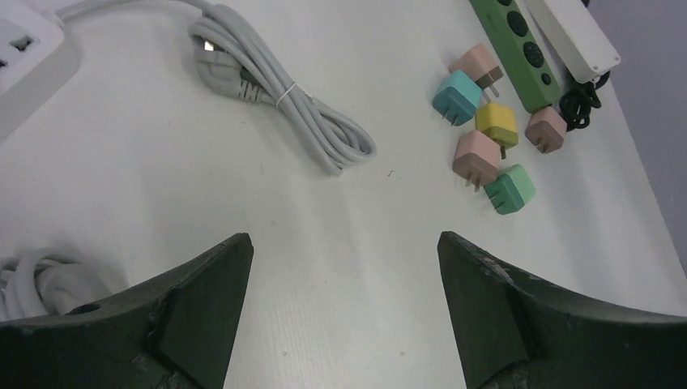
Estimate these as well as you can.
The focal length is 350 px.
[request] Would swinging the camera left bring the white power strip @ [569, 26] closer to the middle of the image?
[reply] No
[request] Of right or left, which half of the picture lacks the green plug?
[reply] Left
